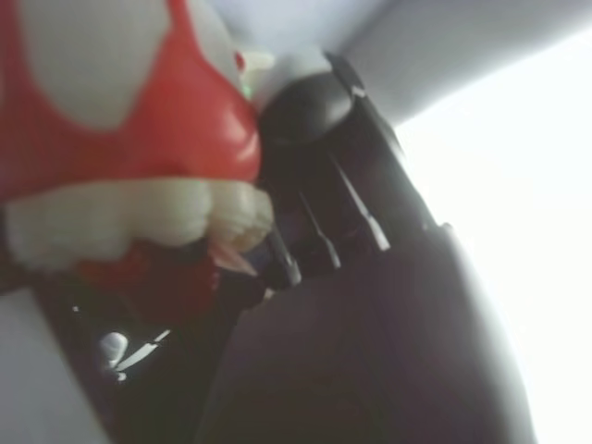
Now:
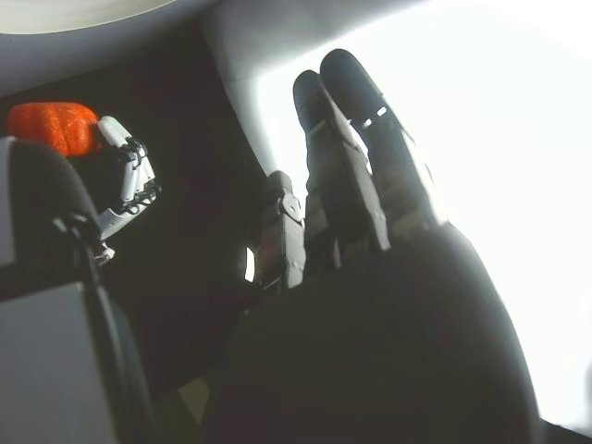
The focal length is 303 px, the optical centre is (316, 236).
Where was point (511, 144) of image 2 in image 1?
out of view
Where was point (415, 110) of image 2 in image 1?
[541, 184]
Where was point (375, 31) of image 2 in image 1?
[469, 100]
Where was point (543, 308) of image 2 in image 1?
out of view
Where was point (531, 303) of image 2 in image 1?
out of view
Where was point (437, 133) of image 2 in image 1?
[580, 211]
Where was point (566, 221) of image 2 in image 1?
out of view
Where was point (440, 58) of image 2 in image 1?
[571, 119]
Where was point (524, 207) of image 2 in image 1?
out of view
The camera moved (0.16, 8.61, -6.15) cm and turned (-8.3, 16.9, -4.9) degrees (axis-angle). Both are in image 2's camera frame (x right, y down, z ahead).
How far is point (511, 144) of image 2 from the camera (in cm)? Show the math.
Same point in image 1: out of view, so can't triangulate
Estimated depth ≈ 36.5 cm
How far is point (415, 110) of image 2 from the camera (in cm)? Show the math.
Same point in image 1: (541, 184)
Lens distortion: small
Corrected for the turn = (541, 184) rotated by (8.3, -16.9, 4.9) degrees = (433, 163)
Disparity in y = 163 − 110 = 53 px
Pixels from centre = 163 − 236 = -73 px
Depth = (focal length × move down − pixels from centre × move ahead) / disparity = (303 × 8.61 − (-73) × (-6.15)) / 53 = (2608.83 − 448.95) / 53 = 2159.88 / 53 = 40.8 cm
